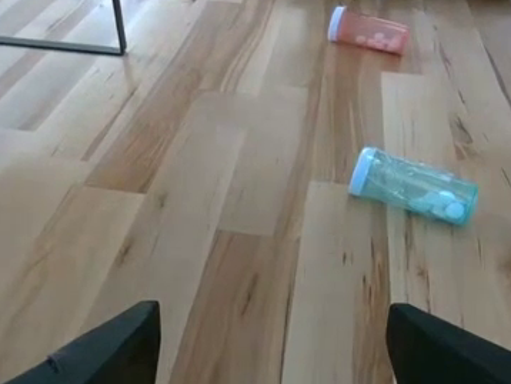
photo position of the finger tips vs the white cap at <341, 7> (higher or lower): lower
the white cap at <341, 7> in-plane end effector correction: right by 71 mm and up by 110 mm
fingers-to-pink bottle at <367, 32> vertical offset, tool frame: up by 91 mm
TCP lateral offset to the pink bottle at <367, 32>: right by 92 mm
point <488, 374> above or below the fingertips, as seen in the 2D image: below
